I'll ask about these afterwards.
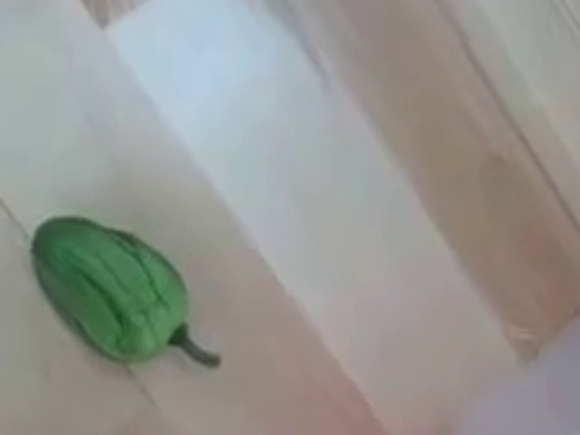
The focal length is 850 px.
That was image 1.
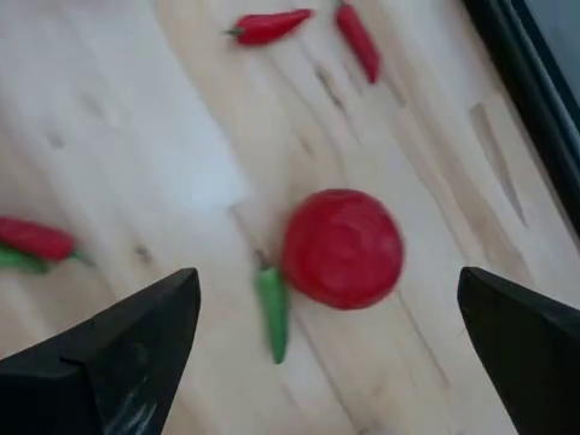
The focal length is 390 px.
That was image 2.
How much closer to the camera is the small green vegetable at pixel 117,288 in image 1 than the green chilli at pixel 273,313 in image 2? 39 millimeters
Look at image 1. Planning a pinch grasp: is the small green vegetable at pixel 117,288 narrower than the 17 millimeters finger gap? no
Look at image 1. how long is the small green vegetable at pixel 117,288 50 millimeters
